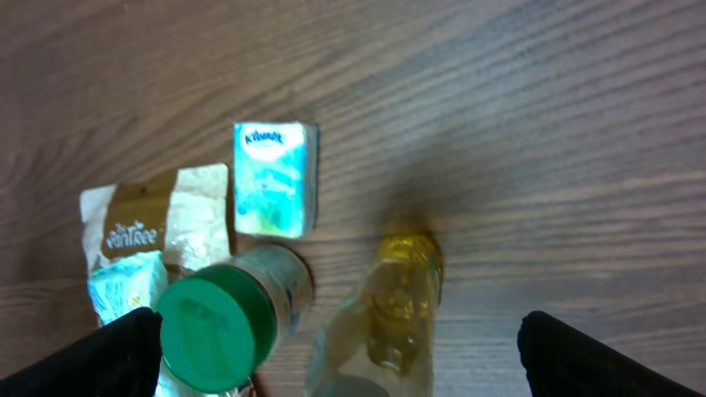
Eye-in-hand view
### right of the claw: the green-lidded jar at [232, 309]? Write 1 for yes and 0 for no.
0

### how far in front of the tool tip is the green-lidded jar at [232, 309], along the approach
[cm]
The forward distance from the fingertips along the gripper's pointing direction to the green-lidded jar at [232, 309] is 7.1 centimeters.

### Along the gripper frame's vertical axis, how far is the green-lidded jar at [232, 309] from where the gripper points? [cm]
The TCP, moving up or down in the tool frame to center on the green-lidded jar at [232, 309], needs to go 5.8 centimeters down.

